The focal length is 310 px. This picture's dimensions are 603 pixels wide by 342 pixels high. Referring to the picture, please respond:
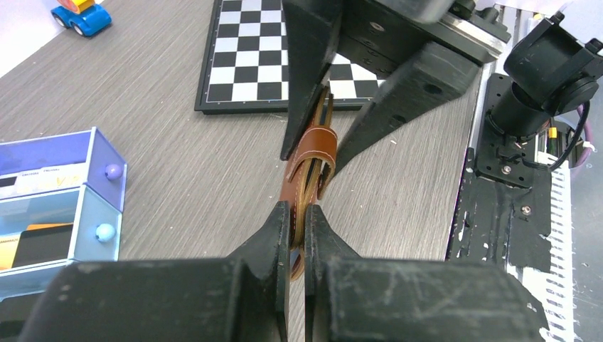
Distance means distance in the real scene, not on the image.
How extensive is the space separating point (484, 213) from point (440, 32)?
13.03 inches

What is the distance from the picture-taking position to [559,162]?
39.1cm

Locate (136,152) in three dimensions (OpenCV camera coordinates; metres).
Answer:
(-0.223, -0.026, 0.414)

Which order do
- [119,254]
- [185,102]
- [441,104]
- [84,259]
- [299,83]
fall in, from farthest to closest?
[185,102]
[119,254]
[84,259]
[299,83]
[441,104]

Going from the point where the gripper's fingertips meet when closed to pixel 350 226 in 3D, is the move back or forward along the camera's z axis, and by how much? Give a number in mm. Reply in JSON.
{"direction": "forward", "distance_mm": 214}

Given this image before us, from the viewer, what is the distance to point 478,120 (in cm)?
44.6

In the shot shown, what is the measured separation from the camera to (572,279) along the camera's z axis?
332 millimetres

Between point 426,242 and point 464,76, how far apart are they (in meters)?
0.284

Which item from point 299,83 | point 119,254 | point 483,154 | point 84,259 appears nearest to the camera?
point 299,83

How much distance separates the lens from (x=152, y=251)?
0.346m

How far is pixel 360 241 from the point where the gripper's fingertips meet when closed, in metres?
0.226

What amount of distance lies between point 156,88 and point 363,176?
34.3 cm

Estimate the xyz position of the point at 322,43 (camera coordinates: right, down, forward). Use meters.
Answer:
(0.009, -0.052, 0.125)

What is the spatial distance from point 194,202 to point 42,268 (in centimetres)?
15.4

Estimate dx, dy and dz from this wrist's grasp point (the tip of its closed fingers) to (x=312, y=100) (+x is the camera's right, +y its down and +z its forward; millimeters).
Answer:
(9, -56, 11)

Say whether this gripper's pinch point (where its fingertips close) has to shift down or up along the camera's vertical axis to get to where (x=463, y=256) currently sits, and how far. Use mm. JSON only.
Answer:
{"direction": "down", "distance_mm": 77}

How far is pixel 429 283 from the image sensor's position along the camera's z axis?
32mm

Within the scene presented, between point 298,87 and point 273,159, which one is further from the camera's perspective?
point 273,159

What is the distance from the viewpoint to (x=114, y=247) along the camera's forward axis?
340 millimetres

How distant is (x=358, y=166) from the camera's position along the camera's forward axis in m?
0.406

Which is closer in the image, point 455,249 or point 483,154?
point 455,249

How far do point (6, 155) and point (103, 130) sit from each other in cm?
11.0

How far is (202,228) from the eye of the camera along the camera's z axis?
0.361 meters

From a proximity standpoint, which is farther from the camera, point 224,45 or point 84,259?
point 224,45

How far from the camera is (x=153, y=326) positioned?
0.097 feet

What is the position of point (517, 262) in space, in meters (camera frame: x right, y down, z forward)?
(0.241, 0.101, 0.339)

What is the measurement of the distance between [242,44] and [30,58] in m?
0.357
